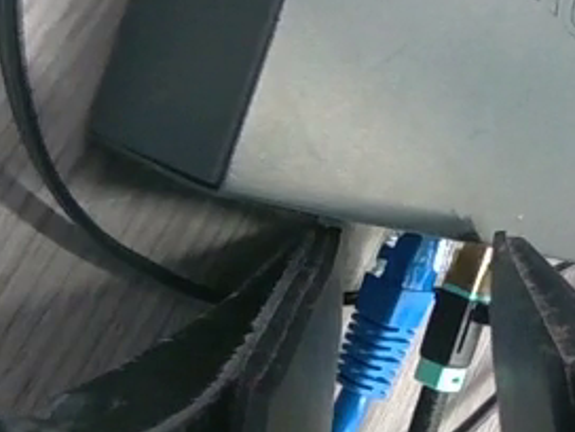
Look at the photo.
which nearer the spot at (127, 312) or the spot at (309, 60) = spot at (309, 60)
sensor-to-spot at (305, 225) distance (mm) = 152
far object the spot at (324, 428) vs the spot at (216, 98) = spot at (324, 428)
